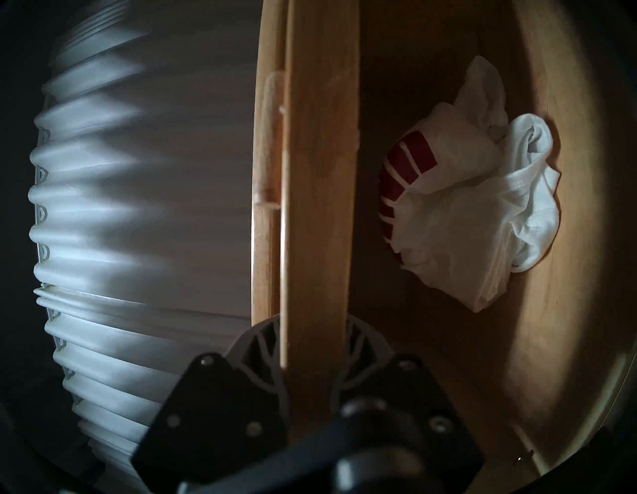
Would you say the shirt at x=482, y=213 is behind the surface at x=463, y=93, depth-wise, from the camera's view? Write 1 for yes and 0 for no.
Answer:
0
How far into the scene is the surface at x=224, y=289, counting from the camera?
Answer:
102.9 cm
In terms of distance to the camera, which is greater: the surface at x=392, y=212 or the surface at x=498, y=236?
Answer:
the surface at x=392, y=212
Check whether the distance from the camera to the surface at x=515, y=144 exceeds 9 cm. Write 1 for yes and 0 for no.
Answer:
1
